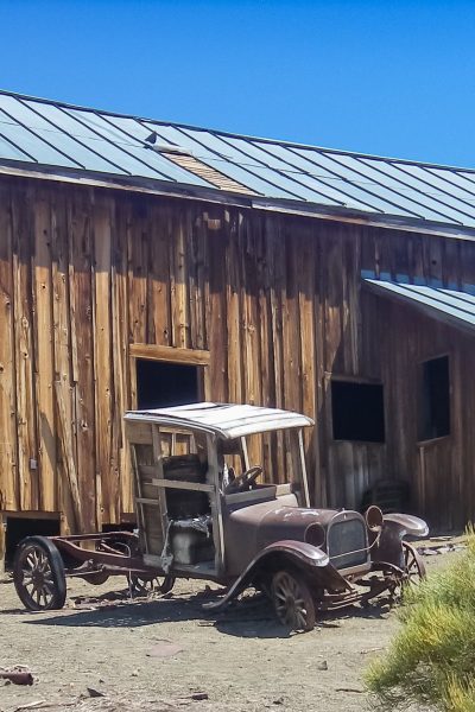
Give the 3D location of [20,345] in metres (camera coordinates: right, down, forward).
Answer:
(-2.62, -0.12, 15.01)

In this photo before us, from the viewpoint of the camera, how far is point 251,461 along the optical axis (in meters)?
16.8

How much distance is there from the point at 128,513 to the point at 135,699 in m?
7.84

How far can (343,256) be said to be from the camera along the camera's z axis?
18438 mm

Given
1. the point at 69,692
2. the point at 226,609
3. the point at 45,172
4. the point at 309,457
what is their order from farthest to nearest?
the point at 309,457 > the point at 45,172 > the point at 226,609 > the point at 69,692

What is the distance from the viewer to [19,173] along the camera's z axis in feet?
48.6

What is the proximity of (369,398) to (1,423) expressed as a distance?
6563mm

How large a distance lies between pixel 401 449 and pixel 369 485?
77 centimetres

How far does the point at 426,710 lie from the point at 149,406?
1293 cm

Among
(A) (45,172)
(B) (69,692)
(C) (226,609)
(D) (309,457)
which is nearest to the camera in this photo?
(B) (69,692)

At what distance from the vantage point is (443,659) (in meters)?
6.31

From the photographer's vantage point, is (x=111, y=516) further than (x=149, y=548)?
Yes

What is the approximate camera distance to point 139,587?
12523 mm

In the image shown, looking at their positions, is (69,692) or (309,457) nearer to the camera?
(69,692)

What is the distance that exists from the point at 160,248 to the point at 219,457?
5943 mm

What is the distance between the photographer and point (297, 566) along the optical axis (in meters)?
10.4

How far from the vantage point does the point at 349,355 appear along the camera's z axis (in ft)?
60.4

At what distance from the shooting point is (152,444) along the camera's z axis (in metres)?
11.6

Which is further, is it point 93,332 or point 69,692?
point 93,332

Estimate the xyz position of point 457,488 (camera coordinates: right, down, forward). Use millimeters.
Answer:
(3114, 1872, 17531)

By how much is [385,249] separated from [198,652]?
10.6 m

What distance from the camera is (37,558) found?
39.3 feet

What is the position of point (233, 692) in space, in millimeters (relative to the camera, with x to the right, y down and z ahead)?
(-27, 2172, 8000)
